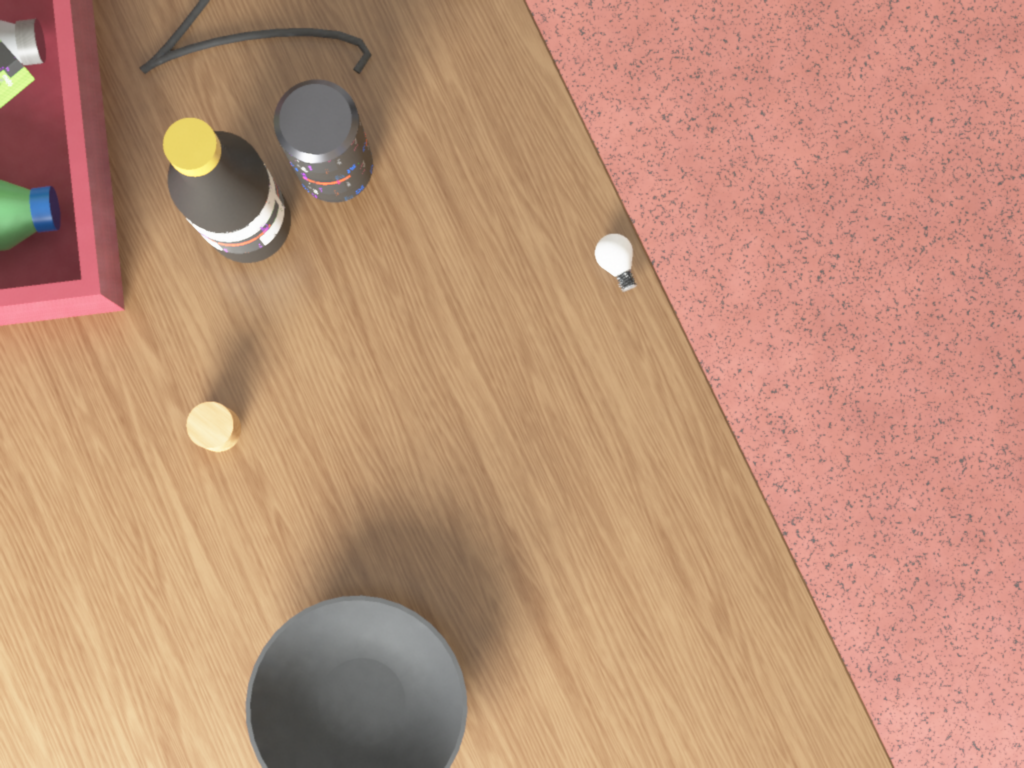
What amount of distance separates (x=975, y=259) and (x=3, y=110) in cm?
106.9

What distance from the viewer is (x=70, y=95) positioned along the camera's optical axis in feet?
3.85

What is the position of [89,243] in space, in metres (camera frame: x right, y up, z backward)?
(-0.274, 0.091, -1.165)

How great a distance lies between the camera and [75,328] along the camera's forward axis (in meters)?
1.24

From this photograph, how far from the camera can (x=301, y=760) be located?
3.903 feet

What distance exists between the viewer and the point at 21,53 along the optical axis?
3.988 feet

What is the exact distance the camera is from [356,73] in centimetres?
125.4

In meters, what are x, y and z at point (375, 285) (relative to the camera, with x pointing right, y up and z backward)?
(-0.094, 0.068, -1.239)

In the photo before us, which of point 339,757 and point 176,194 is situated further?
point 339,757

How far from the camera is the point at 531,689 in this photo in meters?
1.21

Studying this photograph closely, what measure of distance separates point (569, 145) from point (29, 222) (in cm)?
37.1

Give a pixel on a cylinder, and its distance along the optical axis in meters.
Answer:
[213,426], 1.192 meters

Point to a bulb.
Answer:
[617, 259]

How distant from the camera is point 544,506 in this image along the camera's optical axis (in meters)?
1.23

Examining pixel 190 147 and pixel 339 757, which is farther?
pixel 339 757

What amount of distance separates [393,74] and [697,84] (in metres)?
0.73

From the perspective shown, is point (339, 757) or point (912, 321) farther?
point (912, 321)

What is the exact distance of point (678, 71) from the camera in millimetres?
1918

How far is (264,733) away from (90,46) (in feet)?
1.58
